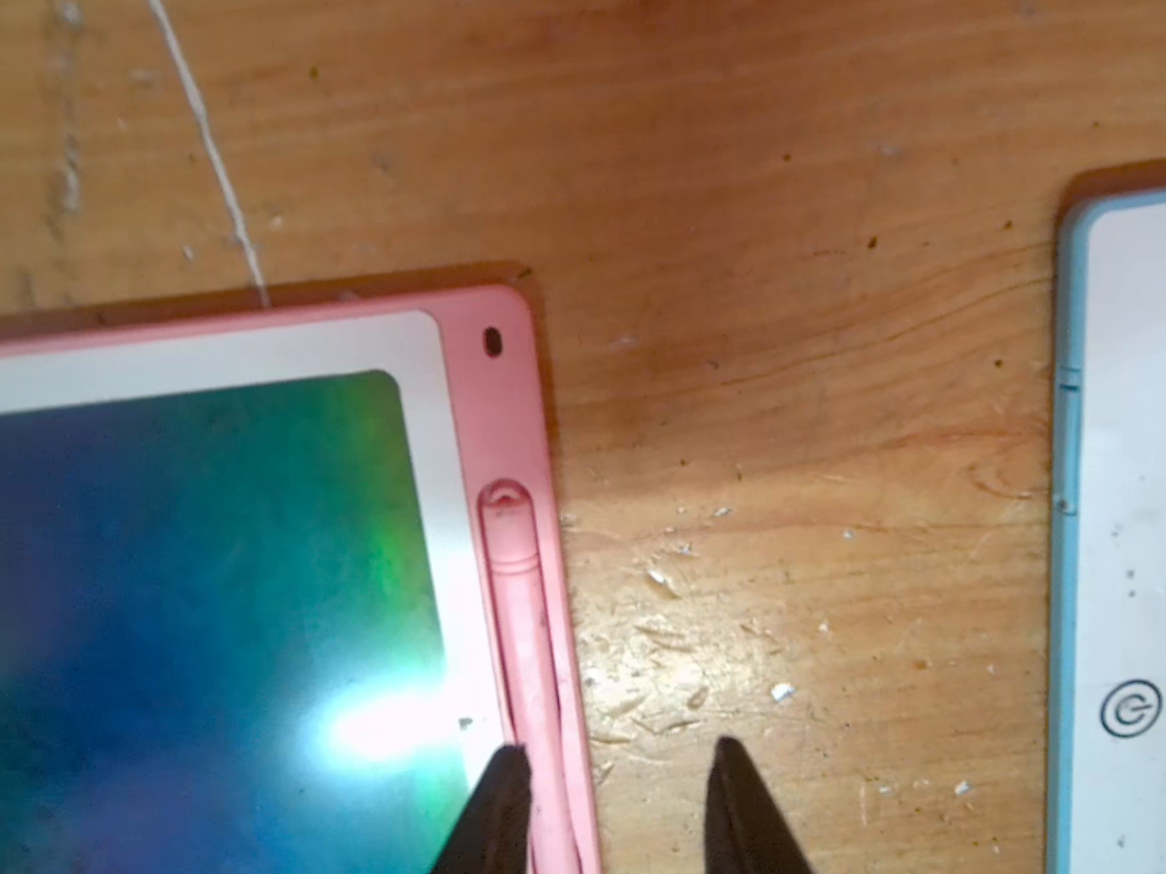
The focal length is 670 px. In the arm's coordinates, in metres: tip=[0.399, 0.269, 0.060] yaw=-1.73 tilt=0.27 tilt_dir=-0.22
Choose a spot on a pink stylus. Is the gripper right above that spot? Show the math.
Pink stylus: at (535, 632)
Going straight down, the gripper lands at: (625, 623)
Offset right in the image ≈ -0.017 m
Offset up in the image ≈ -0.001 m
Image right, in the arm's axes = (cos(yaw), sin(yaw)) = (cos(-1.73), sin(-1.73)) = (-0.159, -0.987)
Image up, in the arm's axes = (-sin(yaw), cos(yaw)) = (0.987, -0.159)
Move = offset right × image right + offset up × image up = -0.017 × (-0.159, -0.987) + (-0.001) × (0.987, -0.159) = (0.002, 0.017) m
Goal = tip + move = (0.399, 0.269) + (0.002, 0.017) = (0.401, 0.286) m
Distance to move = √(0.002² + 0.017²) = 0.017 m
Lined up (within 0.02 m)? 0.017 < 0.02, so yes
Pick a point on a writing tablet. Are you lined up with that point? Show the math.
Writing tablet: at (503, 391)
Going straight down, the gripper lands at: (625, 623)
Offset right in the image ≈ -0.021 m
Offset up in the image ≈ 0.045 m
Image right, in the arm's axes = (cos(yaw), sin(yaw)) = (cos(-1.73), sin(-1.73)) = (-0.159, -0.987)
Image up, in the arm's axes = (-sin(yaw), cos(yaw)) = (0.987, -0.159)
Move = offset right × image right + offset up × image up = -0.021 × (-0.159, -0.987) + 0.045 × (0.987, -0.159) = (0.048, 0.014) m
Goal = tip + move = (0.399, 0.269) + (0.048, 0.014) = (0.447, 0.283) m
Distance to move = √(0.048² + 0.014²) = 0.050 m
Lined up (within 0.02 m)? 0.050 ≥ 0.02, so no
